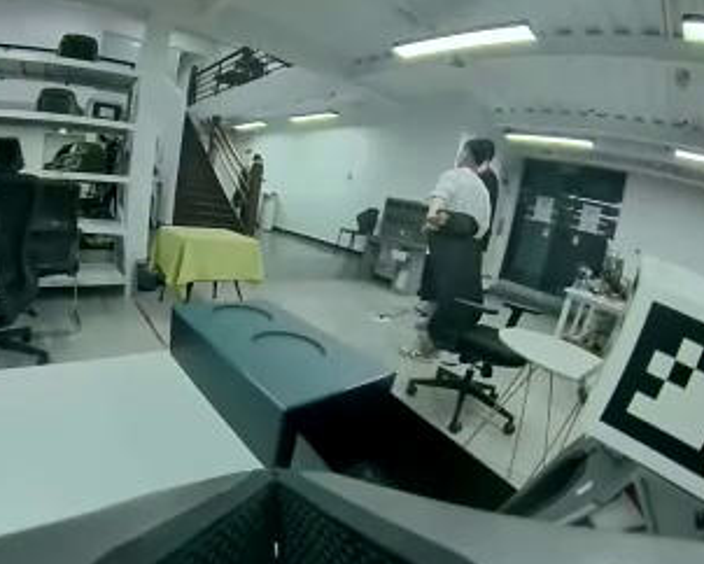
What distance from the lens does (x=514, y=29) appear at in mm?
2154

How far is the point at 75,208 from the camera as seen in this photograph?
1682 millimetres

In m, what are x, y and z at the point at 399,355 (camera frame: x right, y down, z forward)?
(0.385, 0.572, 2.769)

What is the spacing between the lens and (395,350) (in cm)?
286.4

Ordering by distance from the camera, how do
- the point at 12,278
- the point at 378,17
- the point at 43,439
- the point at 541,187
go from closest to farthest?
the point at 43,439 → the point at 12,278 → the point at 378,17 → the point at 541,187

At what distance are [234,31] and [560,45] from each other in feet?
10.01

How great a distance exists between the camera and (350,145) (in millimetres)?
5640

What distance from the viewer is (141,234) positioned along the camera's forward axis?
9.290ft

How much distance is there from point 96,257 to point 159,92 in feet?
5.53

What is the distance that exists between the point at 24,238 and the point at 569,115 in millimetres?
5887

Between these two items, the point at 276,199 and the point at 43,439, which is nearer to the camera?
the point at 43,439

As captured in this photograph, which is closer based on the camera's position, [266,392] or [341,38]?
[266,392]

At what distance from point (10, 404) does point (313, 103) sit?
6418mm

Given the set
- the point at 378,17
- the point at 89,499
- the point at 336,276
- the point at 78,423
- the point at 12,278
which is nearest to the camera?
the point at 89,499

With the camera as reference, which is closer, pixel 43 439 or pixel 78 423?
pixel 43 439

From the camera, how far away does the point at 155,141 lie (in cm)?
276.1

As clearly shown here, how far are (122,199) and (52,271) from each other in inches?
52.25

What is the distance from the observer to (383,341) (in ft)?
9.82

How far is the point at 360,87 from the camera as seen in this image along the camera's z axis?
4.46 metres

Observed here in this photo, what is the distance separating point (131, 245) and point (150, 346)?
1309mm

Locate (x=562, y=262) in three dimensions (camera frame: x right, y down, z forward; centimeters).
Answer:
(373.3, -37.4, 602.5)

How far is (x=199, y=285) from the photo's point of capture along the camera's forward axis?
3.30m

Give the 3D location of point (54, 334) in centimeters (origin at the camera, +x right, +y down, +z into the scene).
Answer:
(-184.6, 31.7, 170.5)
